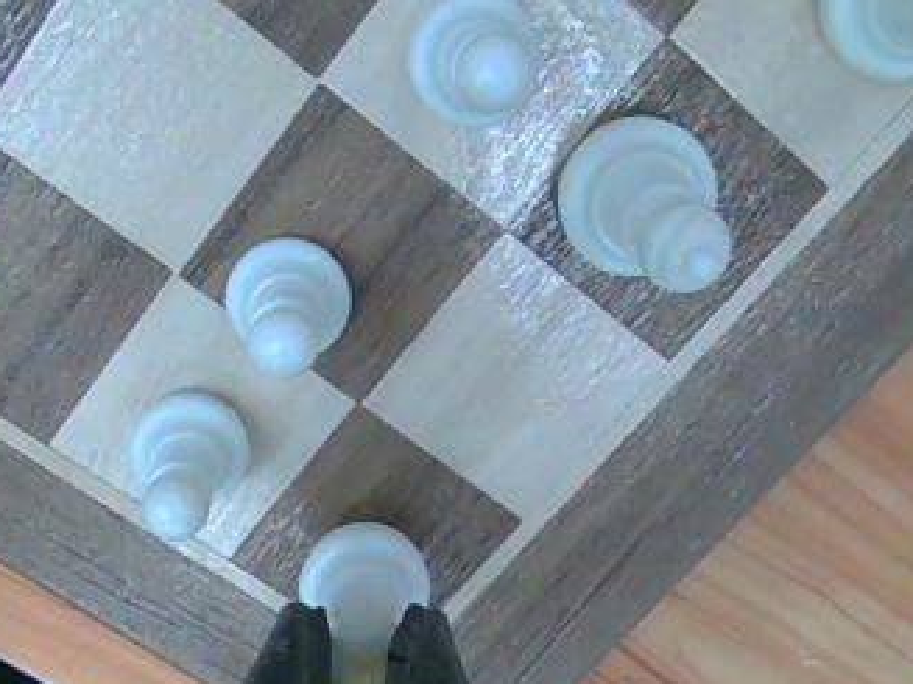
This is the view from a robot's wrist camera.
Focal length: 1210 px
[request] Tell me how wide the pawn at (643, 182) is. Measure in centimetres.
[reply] About 1.9 cm, judging by the image.
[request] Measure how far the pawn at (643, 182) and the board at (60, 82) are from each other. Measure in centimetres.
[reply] They're about 7.1 cm apart.
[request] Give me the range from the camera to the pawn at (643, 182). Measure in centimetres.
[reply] The pawn at (643, 182) sits about 14.5 cm away.
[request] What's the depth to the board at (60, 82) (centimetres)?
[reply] Its depth is about 14.4 cm.
